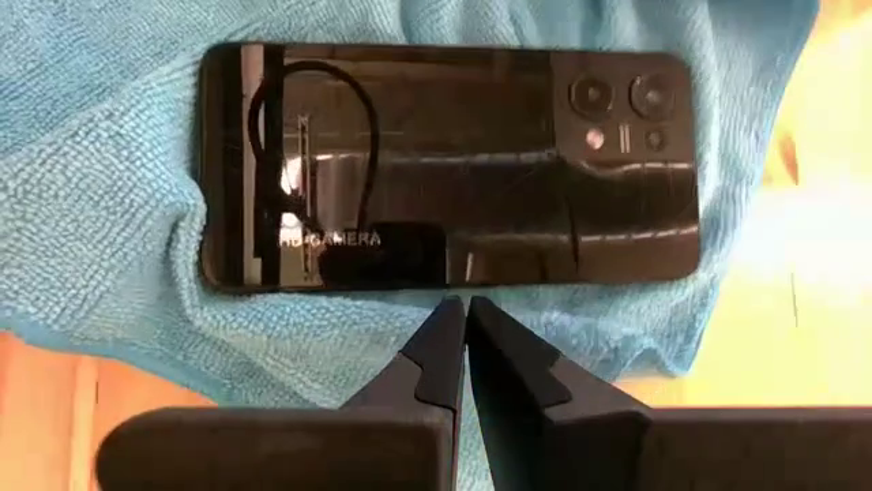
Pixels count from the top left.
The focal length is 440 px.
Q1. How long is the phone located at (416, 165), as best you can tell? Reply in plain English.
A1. It measures roughly 14.9 cm.

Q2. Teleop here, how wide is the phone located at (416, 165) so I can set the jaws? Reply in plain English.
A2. My estimate is 7.2 cm.

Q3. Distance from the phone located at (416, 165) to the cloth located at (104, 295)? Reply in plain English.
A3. It's about 9.0 cm.

